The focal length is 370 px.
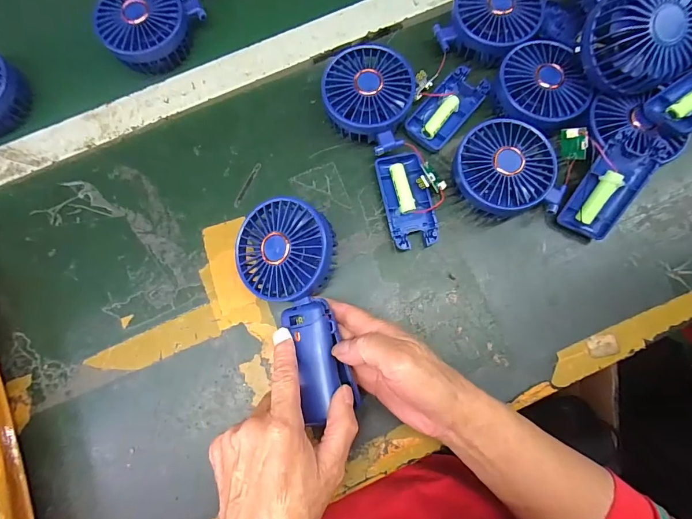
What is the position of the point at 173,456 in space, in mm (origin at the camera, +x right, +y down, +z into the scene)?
(-152, 173, 326)

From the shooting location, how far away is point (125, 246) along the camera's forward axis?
366 mm

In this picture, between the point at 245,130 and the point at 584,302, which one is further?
the point at 245,130

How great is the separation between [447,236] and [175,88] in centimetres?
31.9

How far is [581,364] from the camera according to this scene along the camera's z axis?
33.4 cm

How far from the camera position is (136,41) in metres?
0.363

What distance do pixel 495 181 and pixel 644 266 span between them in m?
0.168

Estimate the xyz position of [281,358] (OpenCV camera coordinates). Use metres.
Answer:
(-0.048, 0.075, 0.281)

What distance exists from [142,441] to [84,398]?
2.64 inches

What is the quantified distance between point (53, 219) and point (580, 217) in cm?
50.7

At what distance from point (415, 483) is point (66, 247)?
0.403 metres

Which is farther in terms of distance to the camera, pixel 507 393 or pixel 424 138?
pixel 424 138

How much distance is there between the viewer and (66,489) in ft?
1.053

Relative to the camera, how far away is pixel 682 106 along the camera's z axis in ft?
1.026

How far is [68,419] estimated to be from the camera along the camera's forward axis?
13.07 inches

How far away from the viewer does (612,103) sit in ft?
1.108

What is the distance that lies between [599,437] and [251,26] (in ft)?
2.649

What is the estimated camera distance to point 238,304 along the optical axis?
0.353 meters

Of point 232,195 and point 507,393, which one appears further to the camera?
point 232,195

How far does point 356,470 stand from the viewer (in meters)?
0.320

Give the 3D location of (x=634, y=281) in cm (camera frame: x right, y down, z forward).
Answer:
(27.1, 2.0, 34.9)
